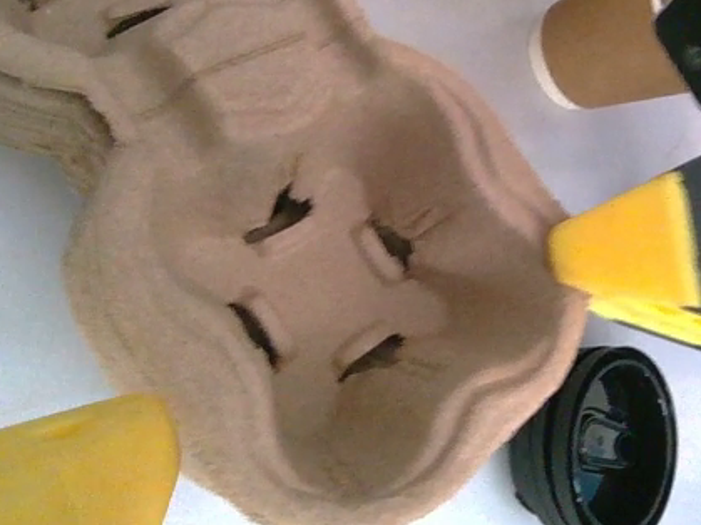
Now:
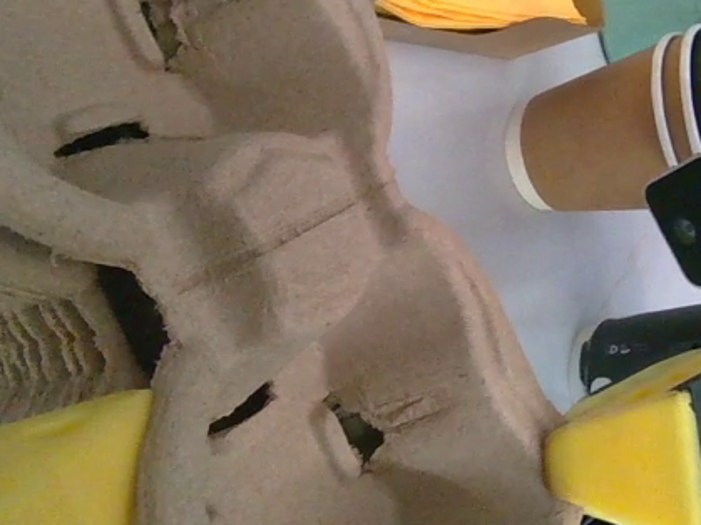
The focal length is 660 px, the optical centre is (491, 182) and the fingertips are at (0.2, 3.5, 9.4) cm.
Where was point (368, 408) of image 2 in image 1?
[397, 222]
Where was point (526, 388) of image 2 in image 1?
[524, 189]
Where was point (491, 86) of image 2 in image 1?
[509, 3]
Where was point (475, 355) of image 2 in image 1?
[466, 161]
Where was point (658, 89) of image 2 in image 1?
out of view
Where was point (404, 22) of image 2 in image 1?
out of view
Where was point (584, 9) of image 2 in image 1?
out of view
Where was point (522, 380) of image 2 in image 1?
[520, 182]
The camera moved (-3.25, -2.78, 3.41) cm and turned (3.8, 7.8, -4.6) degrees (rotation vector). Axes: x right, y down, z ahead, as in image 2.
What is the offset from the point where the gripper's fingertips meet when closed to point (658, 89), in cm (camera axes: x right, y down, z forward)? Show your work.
Match in image 1: out of view, so can't triangulate
Estimated depth ≈ 28.2 cm
Right of the camera = (x - centre x) · depth / focal length = (658 - 491) · 28.2 / 660 = 7.1 cm
Down from the camera = (y - centre y) · depth / focal length = (89 - 182) · 28.2 / 660 = -4.0 cm
From the fingertips = (right, down, depth) - fingertips = (7.1, -4.0, 28.2) - (0.2, 3.5, 9.4) = (6.9, -7.5, 18.8) cm
Is that point where the fingertips would close? no
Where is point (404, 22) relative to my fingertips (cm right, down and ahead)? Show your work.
Match in image 1: out of view, so can't triangulate
Estimated depth ≈ 25.4 cm
Right of the camera = (x - centre x) · depth / focal length = (404 - 491) · 25.4 / 660 = -3.3 cm
Down from the camera = (y - centre y) · depth / focal length = (22 - 182) · 25.4 / 660 = -6.2 cm
From the fingertips = (right, down, depth) - fingertips = (-3.3, -6.2, 25.4) - (0.2, 3.5, 9.4) = (-3.5, -9.7, 16.0) cm
Is that point where the fingertips would close? no
